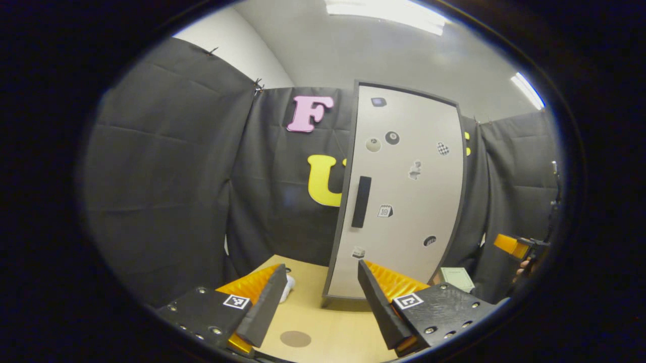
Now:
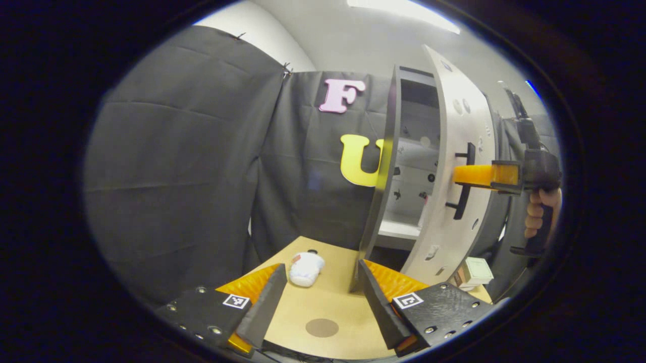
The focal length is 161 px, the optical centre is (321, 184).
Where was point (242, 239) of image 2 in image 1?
[219, 258]
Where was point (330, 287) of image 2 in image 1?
[303, 302]
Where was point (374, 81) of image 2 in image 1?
[343, 96]
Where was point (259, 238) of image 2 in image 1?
[235, 257]
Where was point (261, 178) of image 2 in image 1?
[233, 199]
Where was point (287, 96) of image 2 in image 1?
[257, 115]
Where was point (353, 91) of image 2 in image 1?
[321, 108]
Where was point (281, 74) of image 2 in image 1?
[252, 91]
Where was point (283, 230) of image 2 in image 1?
[258, 249]
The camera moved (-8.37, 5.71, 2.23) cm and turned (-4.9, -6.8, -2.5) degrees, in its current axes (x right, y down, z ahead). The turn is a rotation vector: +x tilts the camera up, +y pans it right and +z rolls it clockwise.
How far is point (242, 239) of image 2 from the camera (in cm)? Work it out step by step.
In image 1: (219, 258)
Lens distortion: too large to triangulate
Depth by eye ≈ 96.5 cm
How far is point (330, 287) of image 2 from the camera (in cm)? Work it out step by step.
In image 1: (303, 302)
Lens distortion: too large to triangulate
Depth by eye ≈ 57.7 cm
